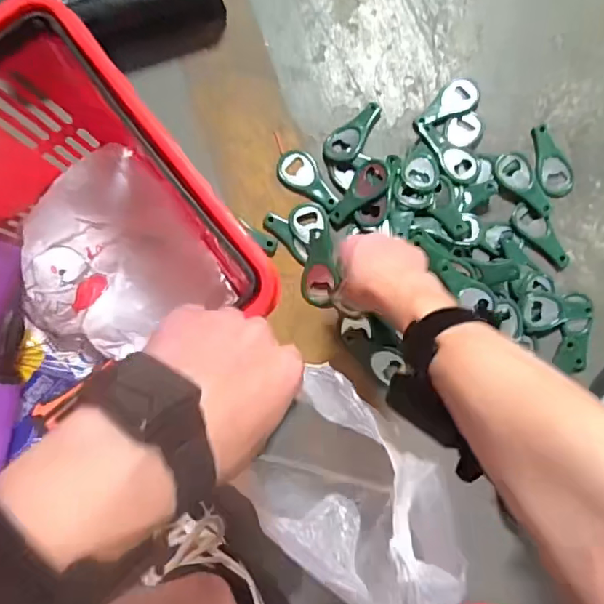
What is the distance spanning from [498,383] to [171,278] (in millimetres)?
417

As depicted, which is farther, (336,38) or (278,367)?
(336,38)

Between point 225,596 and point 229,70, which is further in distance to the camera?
point 229,70

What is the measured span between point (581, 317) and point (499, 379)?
1.330 ft

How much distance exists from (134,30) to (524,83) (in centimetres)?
48.5

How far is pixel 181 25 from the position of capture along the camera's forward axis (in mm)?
631

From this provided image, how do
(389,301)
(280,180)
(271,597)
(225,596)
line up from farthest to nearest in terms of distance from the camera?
(280,180) → (271,597) → (225,596) → (389,301)

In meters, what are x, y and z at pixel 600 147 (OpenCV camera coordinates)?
(0.384, -0.199, 0.645)

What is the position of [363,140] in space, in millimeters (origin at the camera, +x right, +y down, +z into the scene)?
(77, -203, 648)

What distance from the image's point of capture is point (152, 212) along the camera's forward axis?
1.969 ft

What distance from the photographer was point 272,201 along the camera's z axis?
0.66 meters

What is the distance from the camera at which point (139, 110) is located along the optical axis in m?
0.42

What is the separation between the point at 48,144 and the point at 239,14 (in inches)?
11.63

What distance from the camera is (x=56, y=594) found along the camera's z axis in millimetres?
213

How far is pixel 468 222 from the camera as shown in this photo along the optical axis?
0.60 metres

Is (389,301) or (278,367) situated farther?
(389,301)

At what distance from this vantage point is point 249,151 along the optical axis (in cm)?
66.3

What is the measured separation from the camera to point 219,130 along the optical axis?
0.67 metres

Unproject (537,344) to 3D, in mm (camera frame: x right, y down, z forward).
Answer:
(296, 53, 641)

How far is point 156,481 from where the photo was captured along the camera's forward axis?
0.682ft

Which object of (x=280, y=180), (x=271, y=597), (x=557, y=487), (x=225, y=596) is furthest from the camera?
(x=280, y=180)

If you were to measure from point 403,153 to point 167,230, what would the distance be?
0.30 meters

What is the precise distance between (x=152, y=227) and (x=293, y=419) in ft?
0.93
